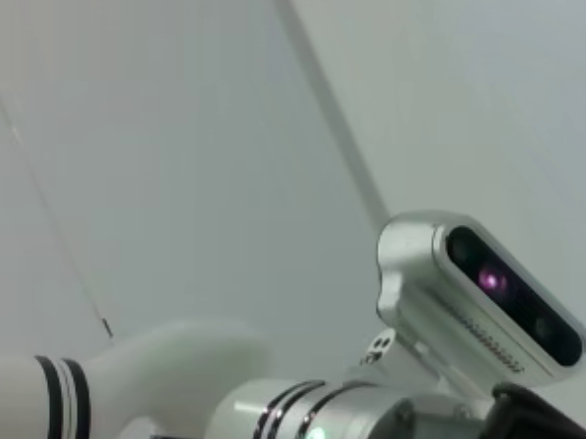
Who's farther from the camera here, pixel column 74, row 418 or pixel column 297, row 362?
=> pixel column 297, row 362
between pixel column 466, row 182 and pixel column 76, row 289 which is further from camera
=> pixel column 76, row 289
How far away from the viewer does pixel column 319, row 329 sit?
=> 1.53 metres
